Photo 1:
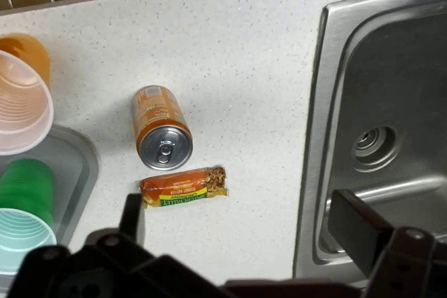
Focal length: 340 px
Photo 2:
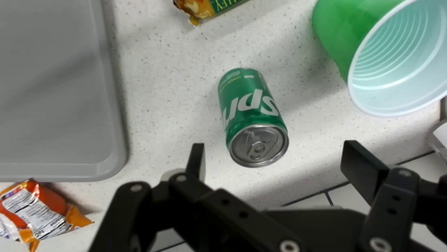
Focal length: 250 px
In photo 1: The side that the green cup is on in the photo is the left.
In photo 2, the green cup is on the right.
